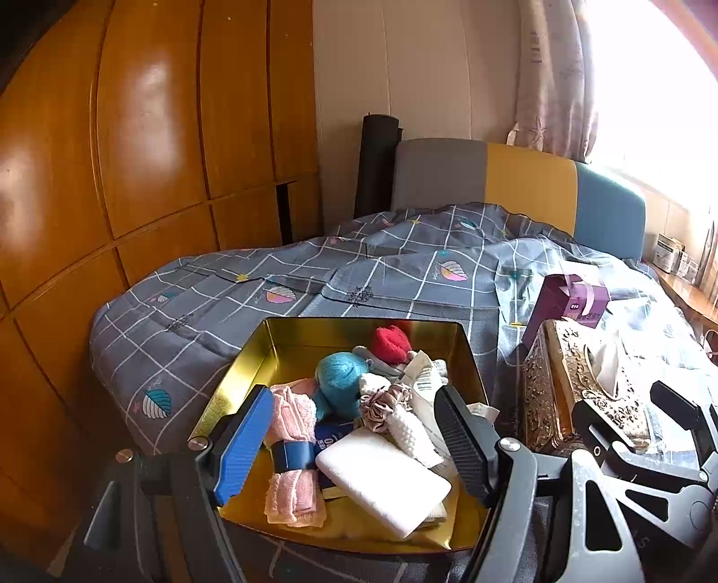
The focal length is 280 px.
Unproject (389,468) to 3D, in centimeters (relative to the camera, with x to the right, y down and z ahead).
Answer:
(2.9, 12.1, 18.8)

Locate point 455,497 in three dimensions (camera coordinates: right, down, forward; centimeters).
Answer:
(9.7, 17.3, 20.3)

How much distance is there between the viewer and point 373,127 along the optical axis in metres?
1.047

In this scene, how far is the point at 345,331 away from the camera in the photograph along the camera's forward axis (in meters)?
0.383

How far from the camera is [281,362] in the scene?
1.271 ft

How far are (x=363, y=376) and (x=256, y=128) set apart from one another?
113.8 cm

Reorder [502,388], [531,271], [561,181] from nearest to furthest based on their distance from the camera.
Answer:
[502,388] < [531,271] < [561,181]

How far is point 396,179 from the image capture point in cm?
105.1

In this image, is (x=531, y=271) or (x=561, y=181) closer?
(x=531, y=271)

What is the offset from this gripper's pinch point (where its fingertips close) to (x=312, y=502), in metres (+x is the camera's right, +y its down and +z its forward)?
(-0.031, 0.114, 0.047)

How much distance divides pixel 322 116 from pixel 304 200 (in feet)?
1.703

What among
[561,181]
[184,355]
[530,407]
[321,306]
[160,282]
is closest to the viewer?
[530,407]

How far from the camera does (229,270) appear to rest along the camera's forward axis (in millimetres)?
664

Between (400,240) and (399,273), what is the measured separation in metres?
0.189

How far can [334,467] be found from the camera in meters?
0.191

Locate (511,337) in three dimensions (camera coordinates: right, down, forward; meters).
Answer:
(0.258, 0.040, 0.393)

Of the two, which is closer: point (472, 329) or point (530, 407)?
point (530, 407)

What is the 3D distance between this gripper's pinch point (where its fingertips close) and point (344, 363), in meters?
0.146

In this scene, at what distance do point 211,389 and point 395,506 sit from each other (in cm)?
29.0

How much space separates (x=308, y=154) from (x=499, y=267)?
1169mm

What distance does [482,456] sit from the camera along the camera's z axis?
0.066 metres

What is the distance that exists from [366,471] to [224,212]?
40.07 inches

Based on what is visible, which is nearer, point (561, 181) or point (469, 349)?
point (469, 349)

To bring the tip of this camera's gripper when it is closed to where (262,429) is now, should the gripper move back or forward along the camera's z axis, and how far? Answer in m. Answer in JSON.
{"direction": "back", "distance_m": 0.031}

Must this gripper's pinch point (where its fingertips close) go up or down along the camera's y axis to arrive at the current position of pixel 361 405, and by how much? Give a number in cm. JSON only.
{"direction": "down", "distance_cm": 4.7}

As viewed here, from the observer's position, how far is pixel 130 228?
584 mm

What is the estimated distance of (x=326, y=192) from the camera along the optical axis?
4.860 feet
